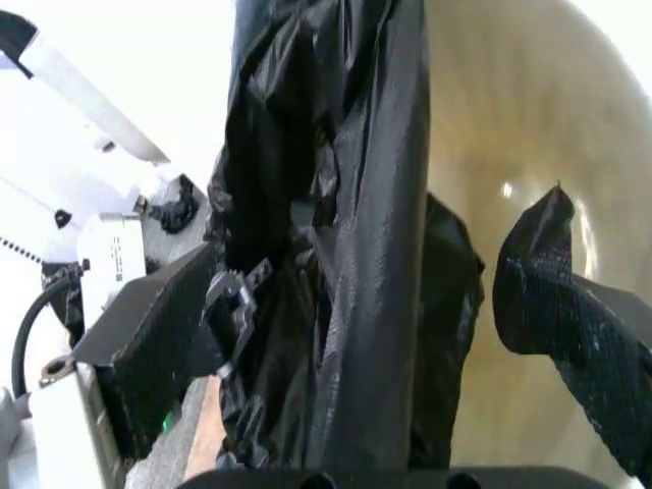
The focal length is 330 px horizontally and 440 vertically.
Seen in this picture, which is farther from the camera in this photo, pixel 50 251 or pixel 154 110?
pixel 50 251

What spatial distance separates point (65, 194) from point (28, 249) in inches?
6.69

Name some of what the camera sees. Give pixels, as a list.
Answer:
- film (336, 256)

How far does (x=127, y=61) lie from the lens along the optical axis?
1.848 feet

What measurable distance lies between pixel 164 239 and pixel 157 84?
0.62 meters

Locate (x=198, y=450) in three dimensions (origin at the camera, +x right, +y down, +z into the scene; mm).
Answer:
(-263, 325, 693)

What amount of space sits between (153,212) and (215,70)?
2.356 ft

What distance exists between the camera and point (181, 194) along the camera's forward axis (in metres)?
1.15

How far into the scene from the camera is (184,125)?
0.65 meters

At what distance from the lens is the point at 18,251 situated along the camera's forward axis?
40.41 inches

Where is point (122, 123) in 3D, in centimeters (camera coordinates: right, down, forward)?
(-62.4, -28.6, 102.3)

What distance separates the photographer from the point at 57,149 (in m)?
1.10

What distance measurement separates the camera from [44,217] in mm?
1071

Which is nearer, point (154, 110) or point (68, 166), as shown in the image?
point (154, 110)

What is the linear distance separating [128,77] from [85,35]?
0.244 feet

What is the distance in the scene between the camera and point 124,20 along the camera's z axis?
1.661ft

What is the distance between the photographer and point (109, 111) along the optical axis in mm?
990
